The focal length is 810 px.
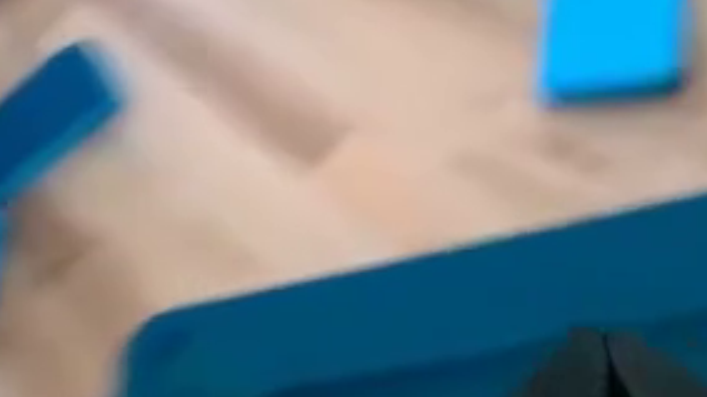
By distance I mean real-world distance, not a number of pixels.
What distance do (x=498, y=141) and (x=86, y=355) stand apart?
0.227 meters

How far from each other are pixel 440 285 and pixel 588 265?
0.055 meters

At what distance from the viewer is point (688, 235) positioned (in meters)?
0.254

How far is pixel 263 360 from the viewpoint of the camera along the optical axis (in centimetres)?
35.5

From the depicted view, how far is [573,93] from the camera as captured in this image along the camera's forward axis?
351 mm

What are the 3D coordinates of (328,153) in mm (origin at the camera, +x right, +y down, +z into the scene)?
(-10, -22, 419)

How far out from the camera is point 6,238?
1.655ft

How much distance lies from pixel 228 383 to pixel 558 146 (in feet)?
0.573

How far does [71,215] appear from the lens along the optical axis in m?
0.488

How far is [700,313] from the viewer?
0.929 ft

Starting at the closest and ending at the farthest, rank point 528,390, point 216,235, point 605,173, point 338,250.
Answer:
point 528,390
point 605,173
point 338,250
point 216,235

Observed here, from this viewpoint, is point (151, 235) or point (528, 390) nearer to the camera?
point (528, 390)

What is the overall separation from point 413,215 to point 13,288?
0.768 feet

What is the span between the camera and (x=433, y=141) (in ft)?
1.278

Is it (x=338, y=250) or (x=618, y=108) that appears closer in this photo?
(x=618, y=108)

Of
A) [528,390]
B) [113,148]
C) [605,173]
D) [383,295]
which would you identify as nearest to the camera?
[528,390]

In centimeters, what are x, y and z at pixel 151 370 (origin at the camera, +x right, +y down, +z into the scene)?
(-7.5, 6.7, 33.4)

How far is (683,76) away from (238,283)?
227 mm

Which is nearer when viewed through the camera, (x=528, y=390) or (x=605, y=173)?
(x=528, y=390)

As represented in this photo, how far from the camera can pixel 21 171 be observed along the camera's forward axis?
516 mm

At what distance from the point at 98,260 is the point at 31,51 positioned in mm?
203

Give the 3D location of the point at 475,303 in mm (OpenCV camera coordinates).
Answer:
(46, 39, 301)

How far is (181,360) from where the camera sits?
346 millimetres
